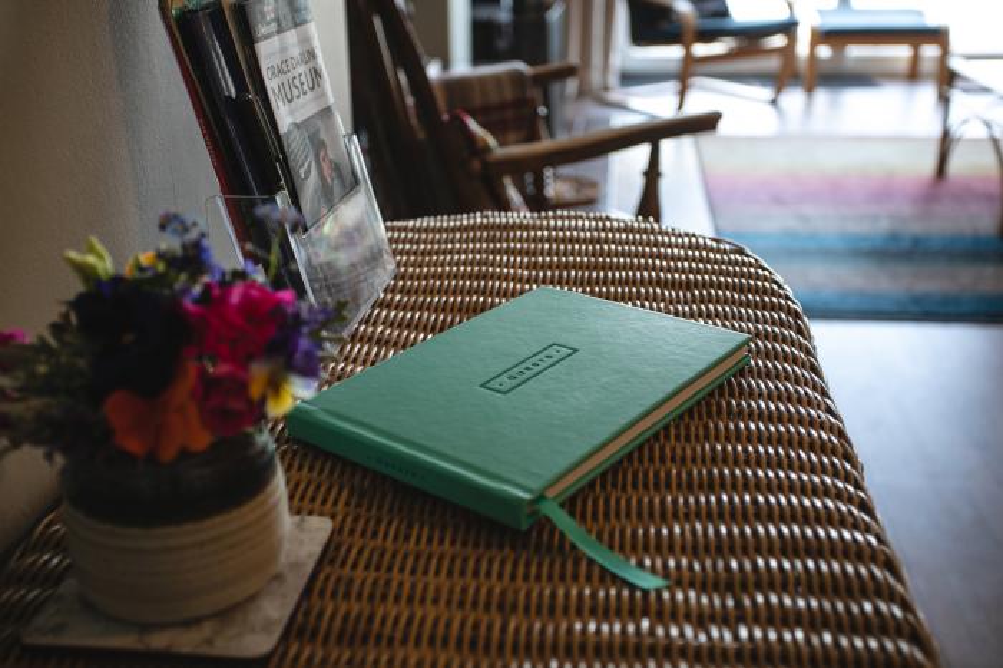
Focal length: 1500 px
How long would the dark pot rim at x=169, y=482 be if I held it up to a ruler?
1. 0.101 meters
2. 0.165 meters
1.
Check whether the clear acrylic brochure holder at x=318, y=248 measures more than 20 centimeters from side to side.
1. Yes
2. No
2.
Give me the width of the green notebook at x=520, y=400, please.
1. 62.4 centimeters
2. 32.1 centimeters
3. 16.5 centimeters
3.
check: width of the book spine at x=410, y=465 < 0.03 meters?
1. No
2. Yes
2.
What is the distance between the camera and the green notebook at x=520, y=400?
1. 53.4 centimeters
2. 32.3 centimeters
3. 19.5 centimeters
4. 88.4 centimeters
4.
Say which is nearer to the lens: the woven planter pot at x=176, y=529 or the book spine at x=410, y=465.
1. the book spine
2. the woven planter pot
2.
